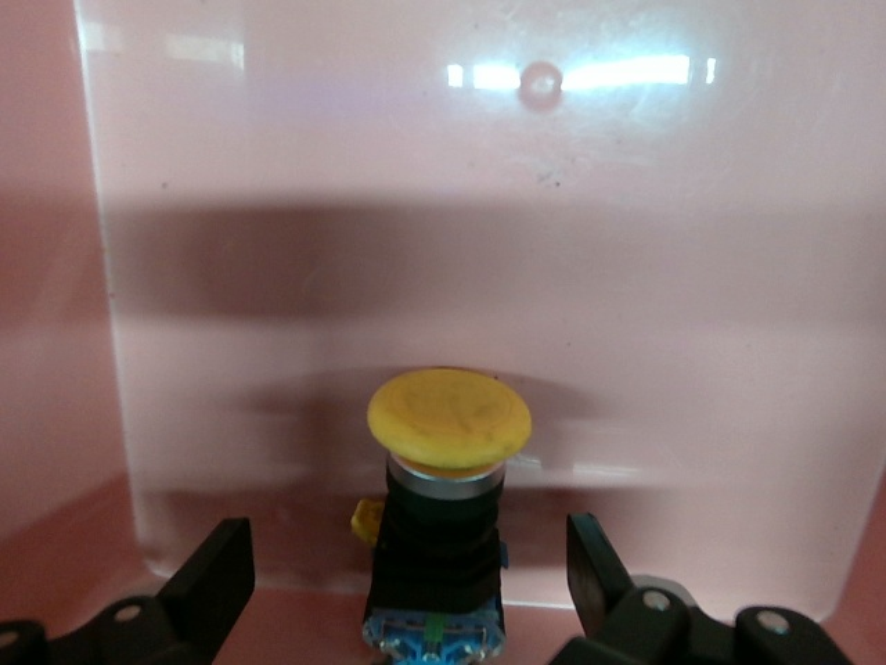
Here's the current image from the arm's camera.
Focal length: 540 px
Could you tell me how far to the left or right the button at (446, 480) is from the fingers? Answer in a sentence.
The lateral offset of the button at (446, 480) from the gripper fingertips is 0.011 m right.
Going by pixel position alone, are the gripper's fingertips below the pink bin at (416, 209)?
Yes.
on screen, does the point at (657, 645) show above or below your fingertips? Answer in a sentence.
The point at (657, 645) appears below the fingertips in the frame.
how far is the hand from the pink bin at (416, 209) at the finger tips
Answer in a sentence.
The gap between the jaw tips and the pink bin at (416, 209) is about 0.096 m.
